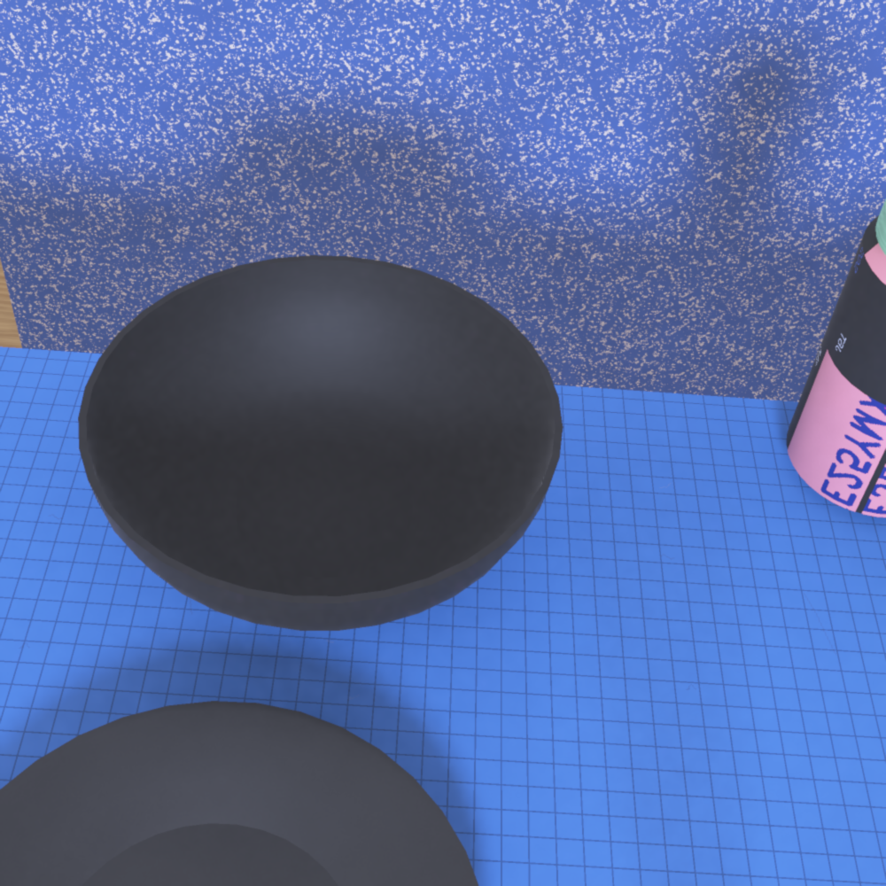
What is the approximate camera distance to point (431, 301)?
548 millimetres

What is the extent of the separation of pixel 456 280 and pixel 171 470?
0.51m

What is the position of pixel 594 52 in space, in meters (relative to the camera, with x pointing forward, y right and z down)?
(0.845, 0.102, -0.262)

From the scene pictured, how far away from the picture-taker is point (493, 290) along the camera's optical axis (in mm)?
999

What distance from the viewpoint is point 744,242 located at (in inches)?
37.67

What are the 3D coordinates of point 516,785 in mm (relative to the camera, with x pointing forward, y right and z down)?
(452, 27, 123)

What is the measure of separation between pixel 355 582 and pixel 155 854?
5.13 inches

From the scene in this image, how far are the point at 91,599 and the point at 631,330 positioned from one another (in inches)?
24.60

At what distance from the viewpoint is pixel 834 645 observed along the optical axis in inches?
19.80

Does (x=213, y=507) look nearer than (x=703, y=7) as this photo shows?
Yes

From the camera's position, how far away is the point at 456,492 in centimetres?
53.2

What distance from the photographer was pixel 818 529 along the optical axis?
54.4cm

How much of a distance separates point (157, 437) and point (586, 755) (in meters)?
0.22

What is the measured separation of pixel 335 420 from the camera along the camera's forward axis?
1.838 ft

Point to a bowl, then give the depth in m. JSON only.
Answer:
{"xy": [320, 440], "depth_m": 0.554}

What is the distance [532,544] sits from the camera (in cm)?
52.8

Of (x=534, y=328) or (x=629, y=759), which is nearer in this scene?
(x=629, y=759)

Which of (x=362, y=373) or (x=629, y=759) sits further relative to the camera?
(x=362, y=373)
